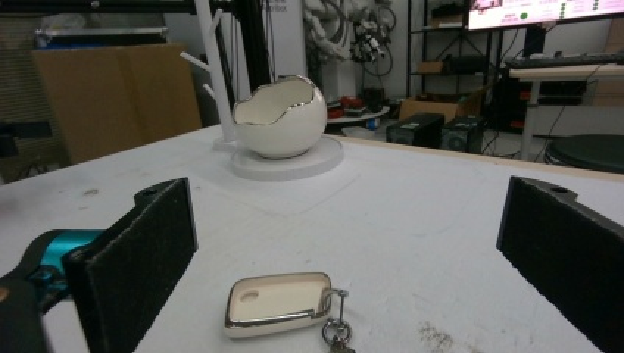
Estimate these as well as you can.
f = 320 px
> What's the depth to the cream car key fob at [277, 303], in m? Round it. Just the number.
0.21
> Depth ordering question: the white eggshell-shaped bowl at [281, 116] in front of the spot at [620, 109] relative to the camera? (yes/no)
yes
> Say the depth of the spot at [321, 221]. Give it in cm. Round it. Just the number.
31
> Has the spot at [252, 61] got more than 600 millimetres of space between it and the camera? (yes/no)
yes
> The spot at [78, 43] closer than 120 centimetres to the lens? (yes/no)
no
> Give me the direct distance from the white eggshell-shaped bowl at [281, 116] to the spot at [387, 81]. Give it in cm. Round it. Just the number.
329
